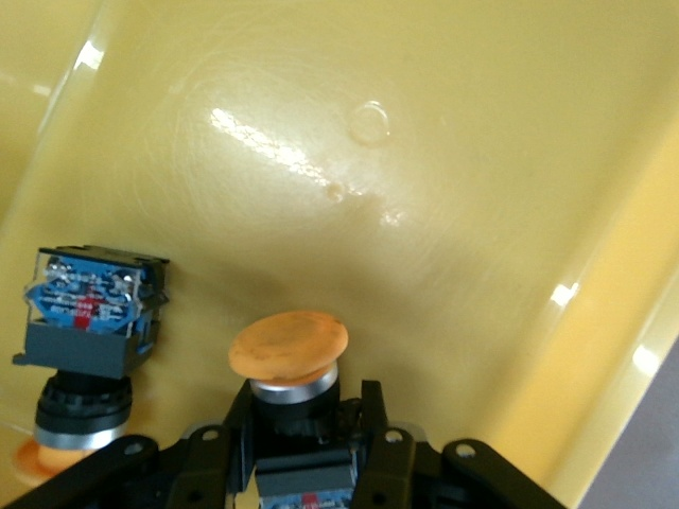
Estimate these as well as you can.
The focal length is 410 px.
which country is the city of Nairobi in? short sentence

Nairobi is in Kenya.

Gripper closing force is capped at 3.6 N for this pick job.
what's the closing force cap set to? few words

3.6 N

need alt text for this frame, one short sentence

A black gripper holds an orange-capped push button over a yellow bin.

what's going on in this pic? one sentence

A black gripper is holding a mushroom-style push button with an orange cap in a yellow plastic bin, with another similar button lying to the left.

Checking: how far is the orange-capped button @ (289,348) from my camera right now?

13.0 centimeters.

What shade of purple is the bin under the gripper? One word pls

Yellow

